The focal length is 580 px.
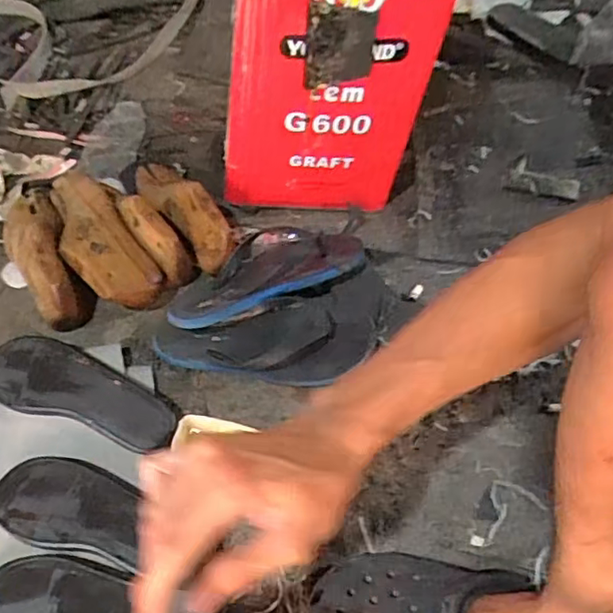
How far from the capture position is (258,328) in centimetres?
70.5

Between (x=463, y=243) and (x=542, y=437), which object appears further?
(x=463, y=243)

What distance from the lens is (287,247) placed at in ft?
2.624

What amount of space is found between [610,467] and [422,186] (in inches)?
23.85

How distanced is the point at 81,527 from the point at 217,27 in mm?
946

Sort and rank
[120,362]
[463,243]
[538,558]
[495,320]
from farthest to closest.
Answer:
[463,243] > [120,362] > [538,558] > [495,320]

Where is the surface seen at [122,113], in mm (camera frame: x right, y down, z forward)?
(-309, -313, 975)

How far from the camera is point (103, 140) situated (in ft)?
3.071

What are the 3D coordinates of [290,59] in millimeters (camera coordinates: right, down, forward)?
(-26, -268, 700)

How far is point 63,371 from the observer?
614mm

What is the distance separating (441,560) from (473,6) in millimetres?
975

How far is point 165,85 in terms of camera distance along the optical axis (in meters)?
1.032

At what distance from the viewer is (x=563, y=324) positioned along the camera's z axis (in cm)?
42.6

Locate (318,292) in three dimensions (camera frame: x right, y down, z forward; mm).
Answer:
(10, -12, 760)

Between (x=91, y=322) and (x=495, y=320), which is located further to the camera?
(x=91, y=322)

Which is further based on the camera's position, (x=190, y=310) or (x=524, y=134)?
(x=524, y=134)

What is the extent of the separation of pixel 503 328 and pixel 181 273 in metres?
0.445

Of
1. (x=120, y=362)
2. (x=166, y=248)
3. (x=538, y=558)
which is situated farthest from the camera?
(x=166, y=248)

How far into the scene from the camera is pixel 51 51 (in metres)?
1.067

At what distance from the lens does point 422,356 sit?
38.8 cm

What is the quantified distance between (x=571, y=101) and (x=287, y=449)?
2.615 feet

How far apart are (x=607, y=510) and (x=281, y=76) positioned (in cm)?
56.9

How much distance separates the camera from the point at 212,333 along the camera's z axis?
2.309ft
